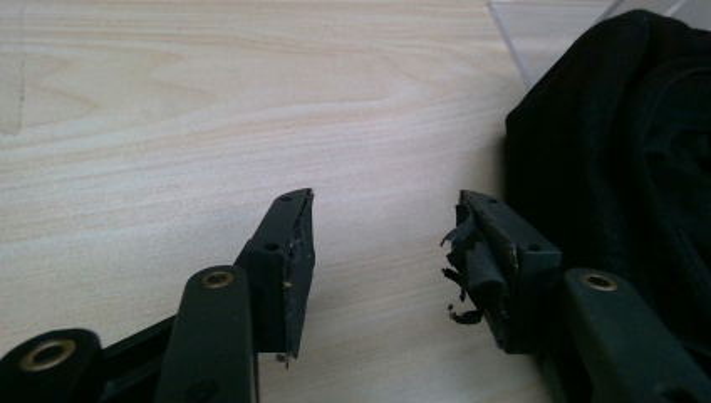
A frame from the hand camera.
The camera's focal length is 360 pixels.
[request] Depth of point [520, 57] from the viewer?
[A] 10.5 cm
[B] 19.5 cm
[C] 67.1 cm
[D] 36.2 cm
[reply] B
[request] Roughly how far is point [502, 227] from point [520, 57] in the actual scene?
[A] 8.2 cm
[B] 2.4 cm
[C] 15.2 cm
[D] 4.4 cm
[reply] C
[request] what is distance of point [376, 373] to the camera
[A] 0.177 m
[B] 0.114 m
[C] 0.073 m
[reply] B
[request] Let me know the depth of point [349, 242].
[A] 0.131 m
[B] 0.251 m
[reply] A
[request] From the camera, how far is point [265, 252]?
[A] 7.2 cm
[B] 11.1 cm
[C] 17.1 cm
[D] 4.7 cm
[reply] A
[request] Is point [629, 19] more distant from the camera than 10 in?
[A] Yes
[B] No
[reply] B
